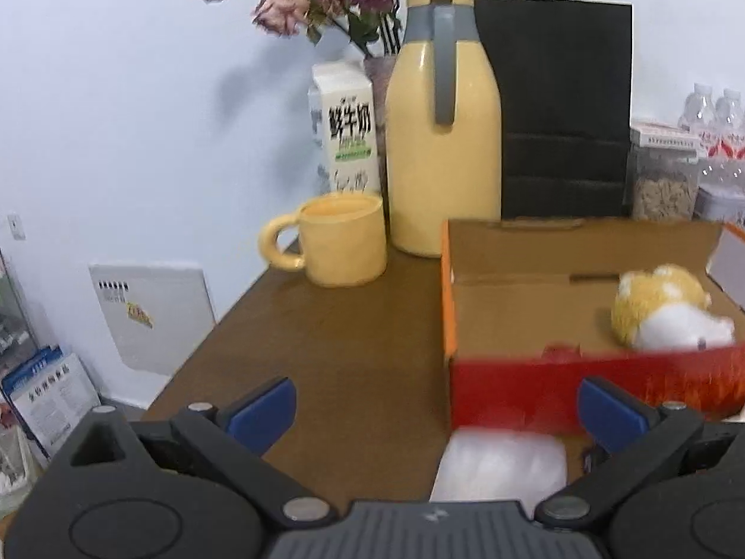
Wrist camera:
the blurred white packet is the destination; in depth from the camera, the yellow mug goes closer
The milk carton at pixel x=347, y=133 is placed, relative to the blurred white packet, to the left in this shot.
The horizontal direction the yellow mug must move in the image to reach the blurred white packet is right.
